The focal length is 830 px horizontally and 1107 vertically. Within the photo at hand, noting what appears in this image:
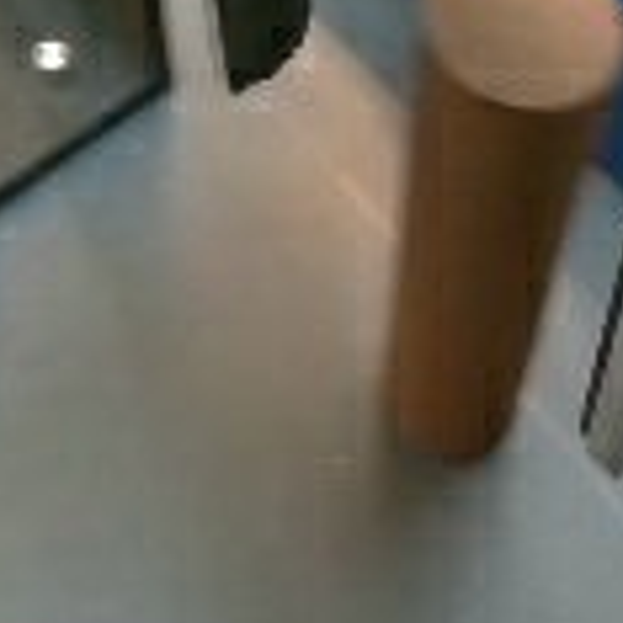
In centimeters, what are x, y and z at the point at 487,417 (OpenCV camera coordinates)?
(4.6, 2.1, 21.4)

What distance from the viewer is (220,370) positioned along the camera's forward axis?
24.1 cm

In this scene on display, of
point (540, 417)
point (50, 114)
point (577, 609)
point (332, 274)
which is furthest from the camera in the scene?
point (50, 114)

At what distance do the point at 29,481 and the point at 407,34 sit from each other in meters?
0.173

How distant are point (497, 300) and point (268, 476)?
7.7 cm

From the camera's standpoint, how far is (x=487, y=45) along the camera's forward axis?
15.3 centimetres

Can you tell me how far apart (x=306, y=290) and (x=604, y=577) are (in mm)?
106

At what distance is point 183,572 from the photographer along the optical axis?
0.703ft

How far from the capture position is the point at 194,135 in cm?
28.1

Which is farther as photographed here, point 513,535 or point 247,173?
point 247,173

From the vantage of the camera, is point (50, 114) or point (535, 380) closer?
point (535, 380)

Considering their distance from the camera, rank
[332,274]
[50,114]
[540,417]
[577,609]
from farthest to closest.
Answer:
1. [50,114]
2. [332,274]
3. [540,417]
4. [577,609]

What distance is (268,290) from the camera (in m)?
0.253

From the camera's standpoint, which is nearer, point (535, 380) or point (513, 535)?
point (513, 535)

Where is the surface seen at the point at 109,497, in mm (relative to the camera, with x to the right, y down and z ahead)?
(-53, 37, 224)

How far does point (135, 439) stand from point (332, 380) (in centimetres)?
5.6

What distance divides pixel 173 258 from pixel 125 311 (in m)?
0.019

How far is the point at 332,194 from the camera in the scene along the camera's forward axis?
0.884 ft

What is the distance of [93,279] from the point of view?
256 millimetres

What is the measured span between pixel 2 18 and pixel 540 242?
0.683 ft

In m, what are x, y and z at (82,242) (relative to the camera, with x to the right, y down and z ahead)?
(-0.069, -0.016, 0.262)

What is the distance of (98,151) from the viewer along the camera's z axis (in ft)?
0.912

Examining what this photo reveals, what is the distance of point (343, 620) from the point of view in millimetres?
208
